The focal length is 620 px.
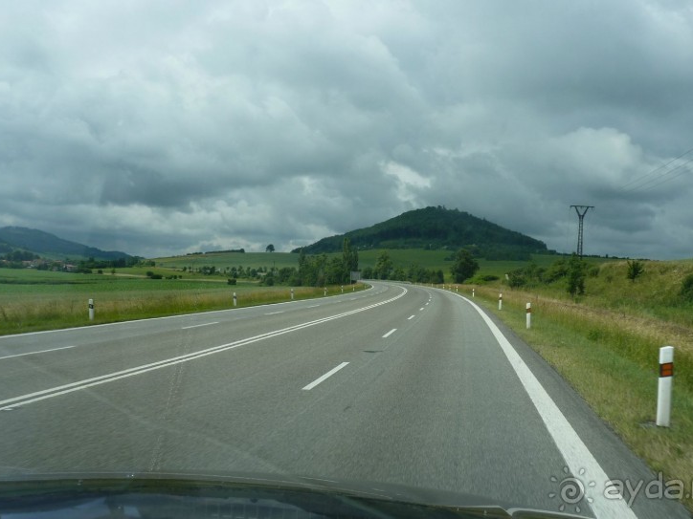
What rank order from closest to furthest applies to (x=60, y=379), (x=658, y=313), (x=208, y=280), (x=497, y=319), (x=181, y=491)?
(x=181, y=491), (x=60, y=379), (x=497, y=319), (x=658, y=313), (x=208, y=280)

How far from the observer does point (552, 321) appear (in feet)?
83.6

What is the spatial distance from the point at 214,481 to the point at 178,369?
23.4ft

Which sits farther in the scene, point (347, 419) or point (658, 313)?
point (658, 313)

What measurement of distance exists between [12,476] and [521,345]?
546 inches

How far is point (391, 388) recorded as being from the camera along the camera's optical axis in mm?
9366

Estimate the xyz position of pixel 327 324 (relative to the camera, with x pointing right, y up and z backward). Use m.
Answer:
(-0.66, -2.29, -21.78)

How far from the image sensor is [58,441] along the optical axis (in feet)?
20.1

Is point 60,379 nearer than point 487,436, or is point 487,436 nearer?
point 487,436

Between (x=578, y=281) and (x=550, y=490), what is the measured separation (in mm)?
59741

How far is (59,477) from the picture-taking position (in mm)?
4158

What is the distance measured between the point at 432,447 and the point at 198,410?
3.08 meters

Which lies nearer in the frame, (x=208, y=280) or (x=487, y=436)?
(x=487, y=436)

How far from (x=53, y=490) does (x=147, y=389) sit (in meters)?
5.38

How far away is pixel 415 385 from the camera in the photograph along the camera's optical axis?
31.6 ft

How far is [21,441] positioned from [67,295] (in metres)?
24.9

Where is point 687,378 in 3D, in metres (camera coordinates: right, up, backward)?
(6.19, -2.17, -11.22)

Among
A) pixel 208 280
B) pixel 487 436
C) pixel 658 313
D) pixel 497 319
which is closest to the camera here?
pixel 487 436

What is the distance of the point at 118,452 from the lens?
5732 millimetres

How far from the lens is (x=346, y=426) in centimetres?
685

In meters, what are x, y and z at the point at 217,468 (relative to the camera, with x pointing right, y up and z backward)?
(-1.08, -1.76, -5.20)

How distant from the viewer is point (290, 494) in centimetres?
382

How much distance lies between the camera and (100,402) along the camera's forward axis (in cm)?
804
